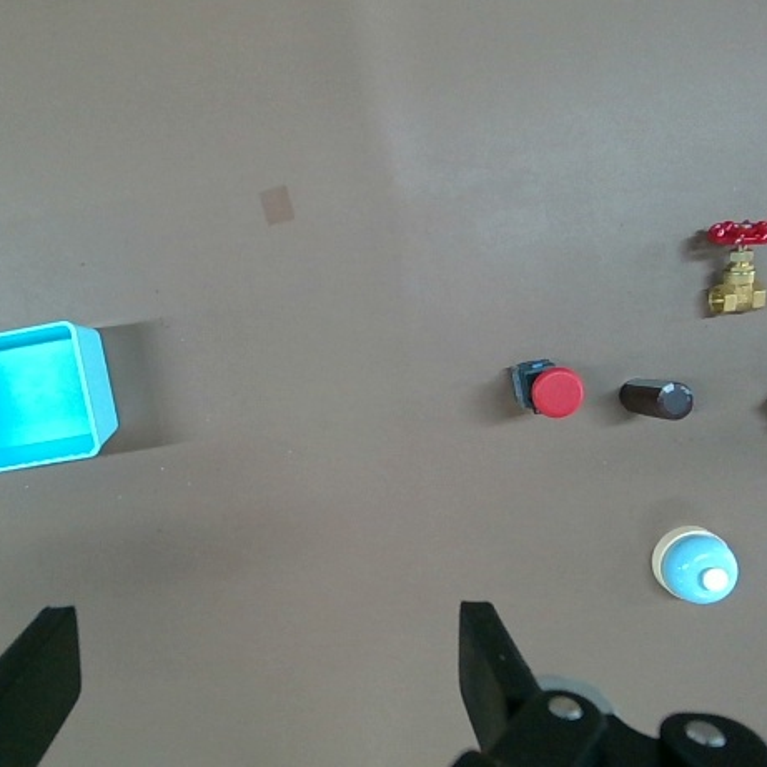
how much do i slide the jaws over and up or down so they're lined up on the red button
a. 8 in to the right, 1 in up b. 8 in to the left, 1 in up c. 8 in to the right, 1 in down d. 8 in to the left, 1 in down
a.
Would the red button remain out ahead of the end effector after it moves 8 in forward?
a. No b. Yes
b.
